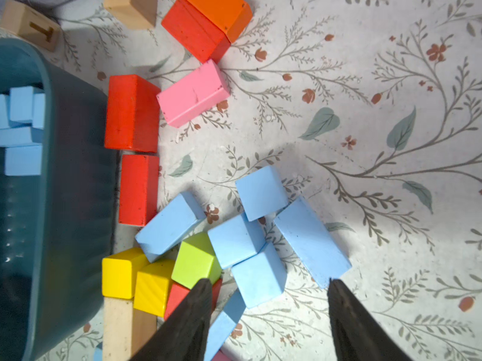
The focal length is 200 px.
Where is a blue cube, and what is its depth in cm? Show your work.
Location: (164, 231)
Opposite edges: (143, 251), (197, 201)
Span in the image = sqrt((197 - 143)^2 + (251 - 201)^2) = 74 px
True span: about 6.3 cm
Depth = focal length * true span / span in the image = 200 * 6.3 / 74 = 17.0 cm
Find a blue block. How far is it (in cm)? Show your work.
Location: (305, 232)
Opposite edges: (296, 254), (328, 231)
Span in the image = sqrt((328 - 296)^2 + (254 - 231)^2) = 39 px
True span: about 2.9 cm
Depth = focal length * true span / span in the image = 200 * 2.9 / 39 = 14.9 cm
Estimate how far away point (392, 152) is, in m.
0.156
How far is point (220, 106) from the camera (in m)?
0.186
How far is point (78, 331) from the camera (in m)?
0.213
